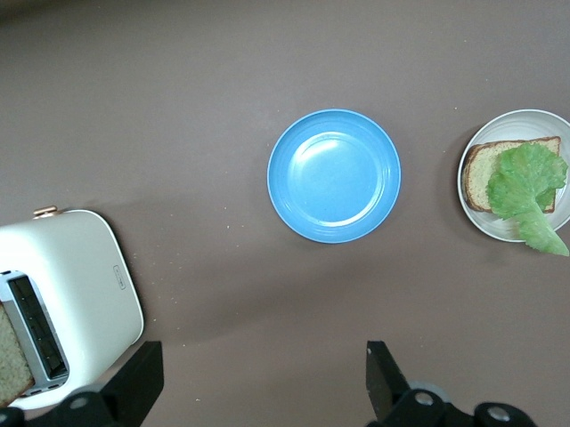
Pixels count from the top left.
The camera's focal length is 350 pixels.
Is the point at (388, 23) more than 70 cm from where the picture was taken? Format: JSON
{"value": false}
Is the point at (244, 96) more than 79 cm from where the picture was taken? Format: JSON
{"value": false}
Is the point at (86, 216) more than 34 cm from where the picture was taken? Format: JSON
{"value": true}
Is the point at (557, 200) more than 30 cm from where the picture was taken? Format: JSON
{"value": true}
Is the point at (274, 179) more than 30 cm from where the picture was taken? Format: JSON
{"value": true}
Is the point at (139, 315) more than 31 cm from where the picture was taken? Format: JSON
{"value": true}
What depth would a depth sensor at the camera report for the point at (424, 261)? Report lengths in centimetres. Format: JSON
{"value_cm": 55.2}
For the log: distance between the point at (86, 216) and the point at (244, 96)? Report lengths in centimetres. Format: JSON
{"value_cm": 29.3}
